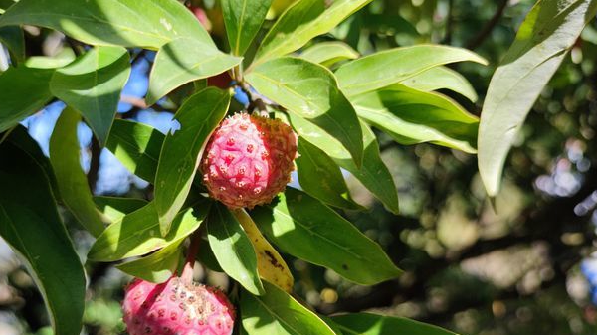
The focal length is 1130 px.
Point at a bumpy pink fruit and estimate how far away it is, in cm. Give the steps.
Position in the image: (177, 320)
Edges: (123, 310), (232, 331)
Span in pixels = √((232 − 123)² + (331 − 310)²) = 111 px
Physical span ≈ 3.0 cm
Depth = focal length × physical span / span in pixels = 1130 × 3.0 / 111 = 30.5 cm
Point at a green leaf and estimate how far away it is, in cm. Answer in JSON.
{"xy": [27, 225], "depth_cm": 31.2}
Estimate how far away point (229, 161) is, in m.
0.289
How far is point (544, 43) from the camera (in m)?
0.267
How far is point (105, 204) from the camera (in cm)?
32.0
